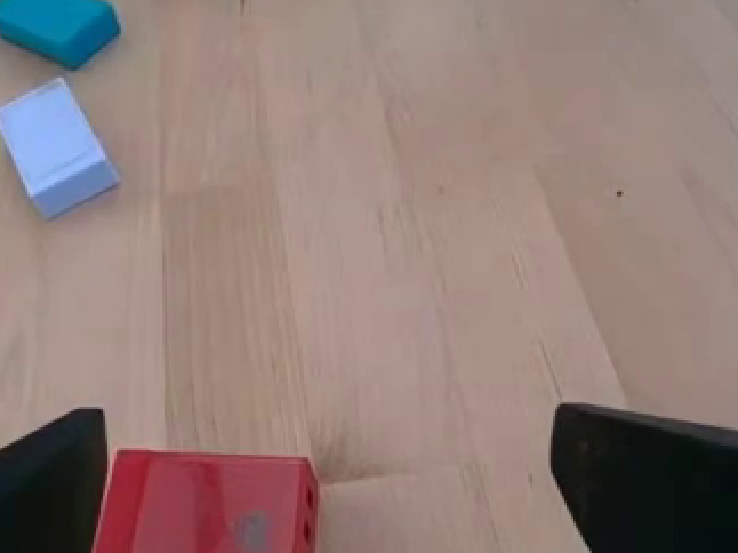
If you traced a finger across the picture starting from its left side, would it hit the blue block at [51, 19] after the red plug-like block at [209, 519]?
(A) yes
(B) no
B
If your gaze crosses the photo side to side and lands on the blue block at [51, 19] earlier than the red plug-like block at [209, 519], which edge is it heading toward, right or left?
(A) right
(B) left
A
